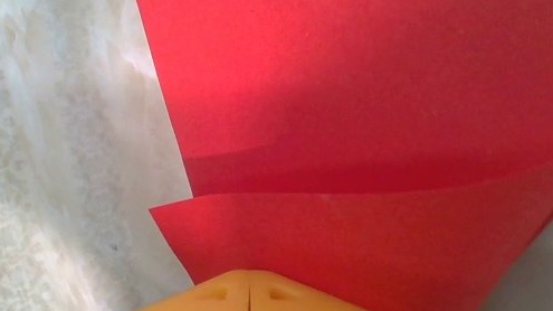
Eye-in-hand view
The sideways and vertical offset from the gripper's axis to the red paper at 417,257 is 2.7 centimeters right and 2.1 centimeters up.
